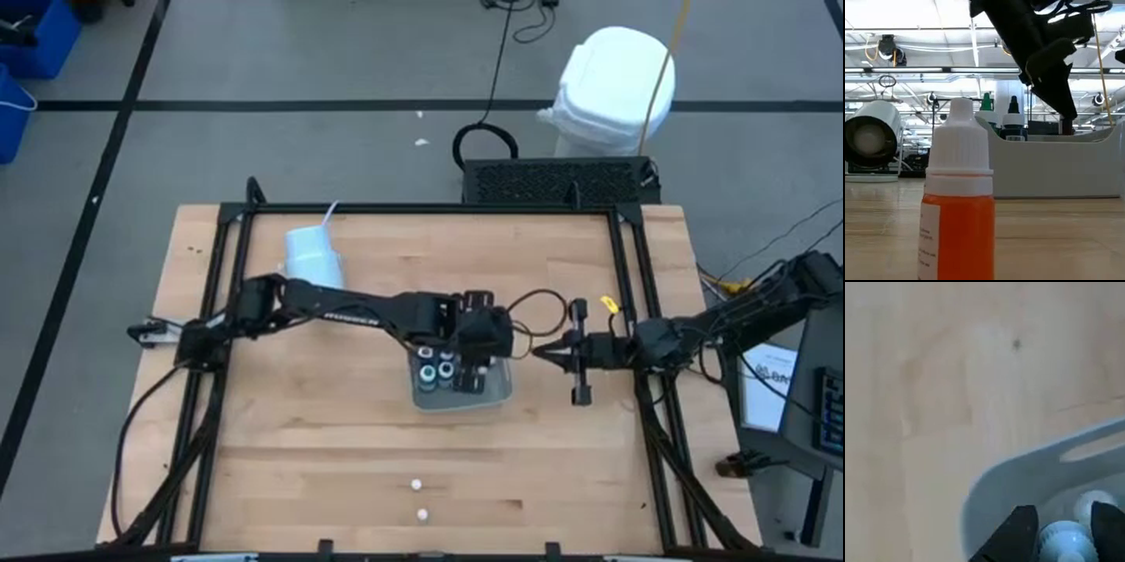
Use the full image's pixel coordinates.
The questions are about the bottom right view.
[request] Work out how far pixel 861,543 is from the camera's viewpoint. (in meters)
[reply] 0.25 m.
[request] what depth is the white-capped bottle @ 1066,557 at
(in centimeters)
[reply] 8 cm.
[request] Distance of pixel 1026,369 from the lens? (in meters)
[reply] 0.24 m.
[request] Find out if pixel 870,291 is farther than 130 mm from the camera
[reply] Yes.
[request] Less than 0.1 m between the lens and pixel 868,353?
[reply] No.
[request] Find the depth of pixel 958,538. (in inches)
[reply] 9 in.
